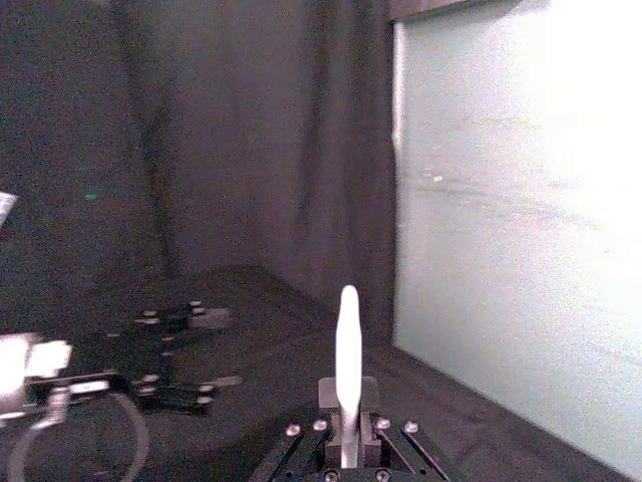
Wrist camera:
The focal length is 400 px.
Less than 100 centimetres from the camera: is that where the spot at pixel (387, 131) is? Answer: yes
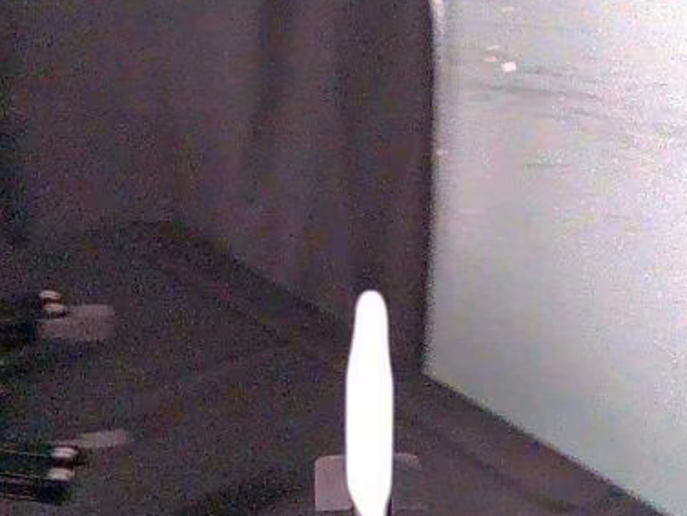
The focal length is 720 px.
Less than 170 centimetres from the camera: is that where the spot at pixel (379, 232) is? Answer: yes
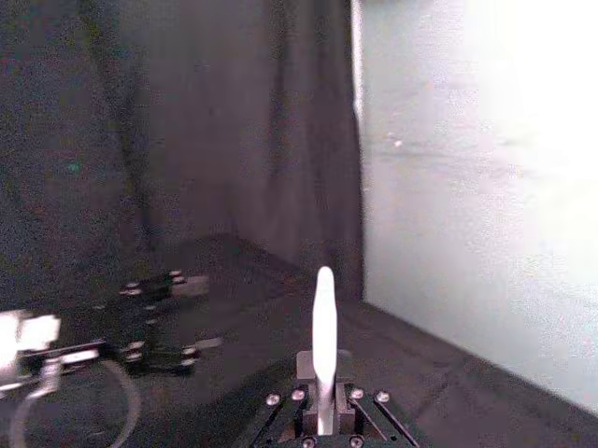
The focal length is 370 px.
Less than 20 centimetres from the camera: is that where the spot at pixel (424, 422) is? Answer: no
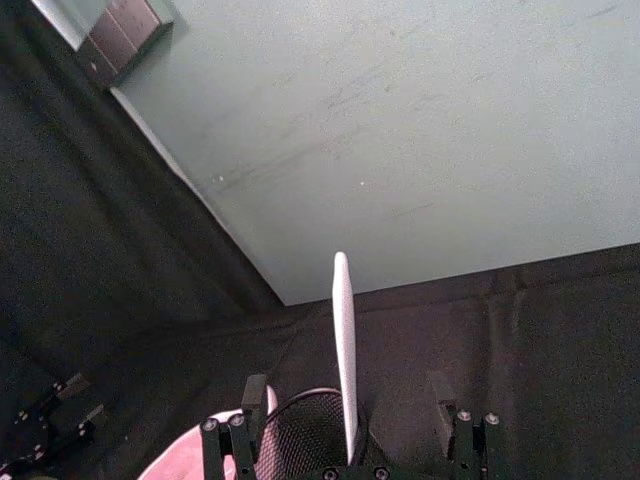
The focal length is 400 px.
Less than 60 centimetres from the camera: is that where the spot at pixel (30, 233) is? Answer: no
